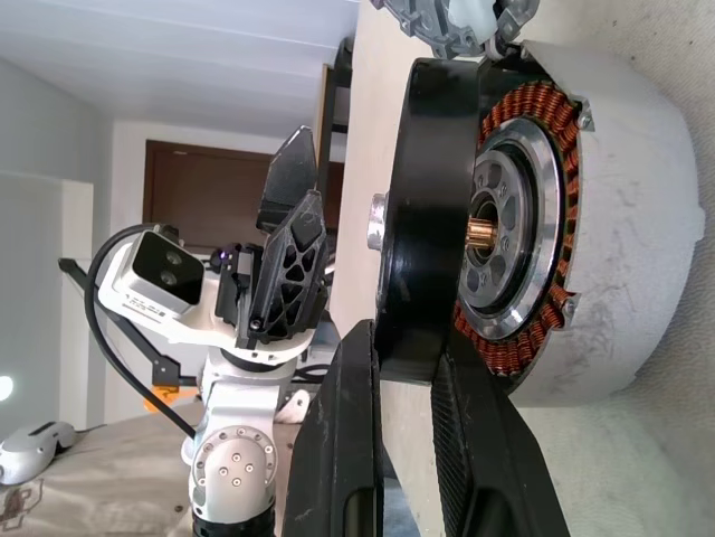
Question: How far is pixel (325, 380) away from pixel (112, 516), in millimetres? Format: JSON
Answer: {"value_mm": 718}

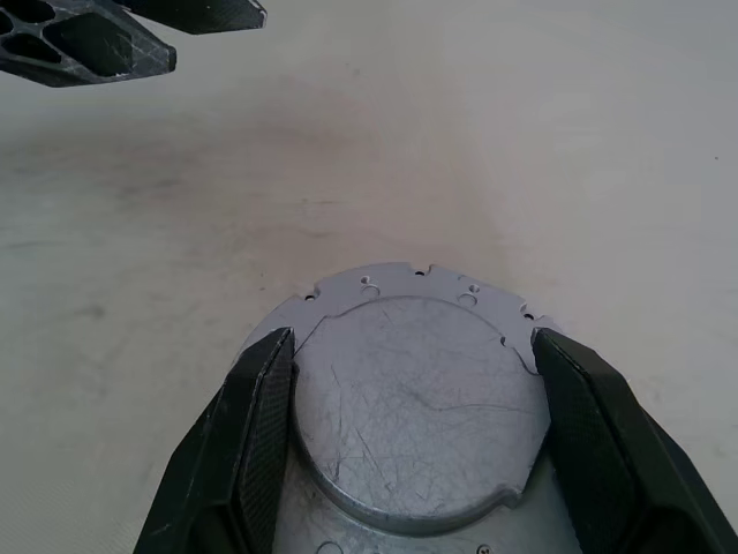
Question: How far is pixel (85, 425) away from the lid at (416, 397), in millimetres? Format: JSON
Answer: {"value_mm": 82}

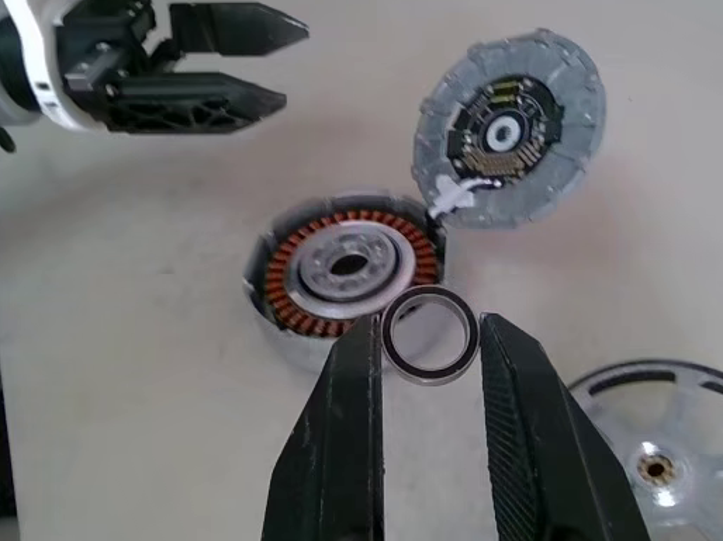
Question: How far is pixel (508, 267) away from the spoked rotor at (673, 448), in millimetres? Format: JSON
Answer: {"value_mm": 105}

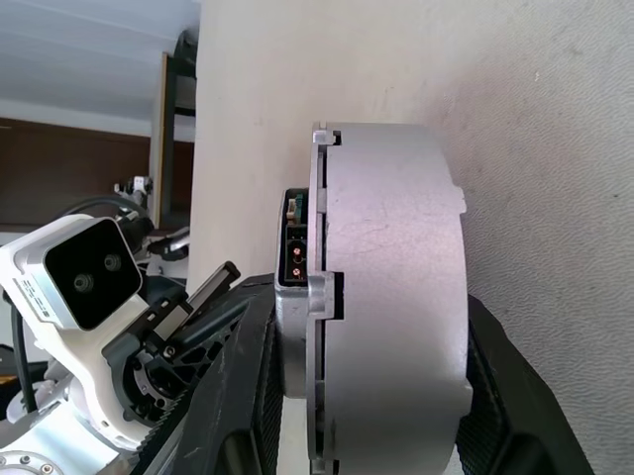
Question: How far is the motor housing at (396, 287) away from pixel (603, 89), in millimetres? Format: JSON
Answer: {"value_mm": 70}

